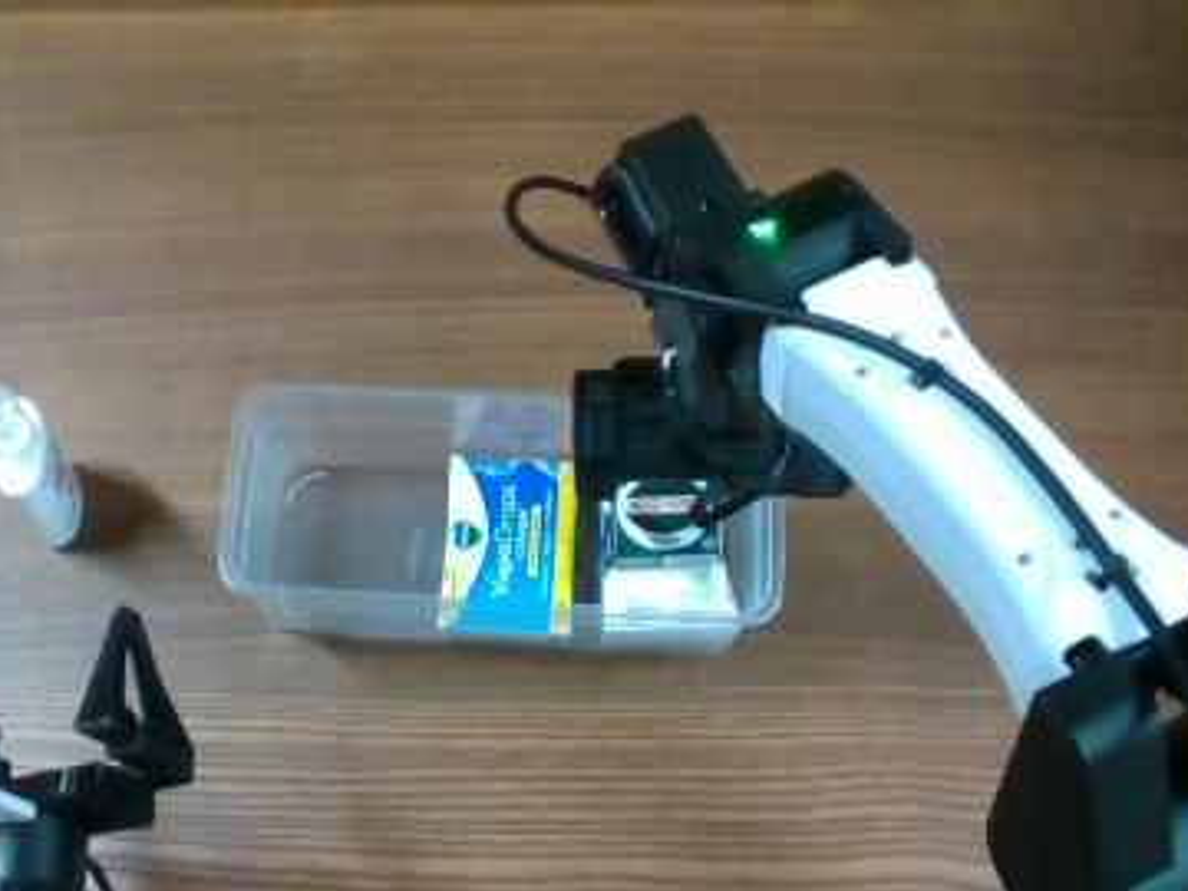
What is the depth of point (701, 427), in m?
0.700
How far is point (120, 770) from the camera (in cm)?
72.1
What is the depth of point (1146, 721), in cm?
44.7
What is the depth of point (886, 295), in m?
0.549
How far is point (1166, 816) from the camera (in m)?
0.466
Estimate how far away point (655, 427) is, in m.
0.748
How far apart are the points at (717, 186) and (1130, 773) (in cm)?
31.3
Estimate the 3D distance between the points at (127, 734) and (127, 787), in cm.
4.0
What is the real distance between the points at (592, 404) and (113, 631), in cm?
26.4
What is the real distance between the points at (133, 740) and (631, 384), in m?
0.297
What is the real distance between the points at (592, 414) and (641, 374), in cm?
3.4
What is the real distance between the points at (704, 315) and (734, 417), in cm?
10.3
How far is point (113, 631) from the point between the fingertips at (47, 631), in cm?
5.5
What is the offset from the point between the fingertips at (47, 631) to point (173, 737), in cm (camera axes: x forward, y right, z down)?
-3.5, 7.0, 5.0
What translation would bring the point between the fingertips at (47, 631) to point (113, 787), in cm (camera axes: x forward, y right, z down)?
-4.0, 4.3, 7.2
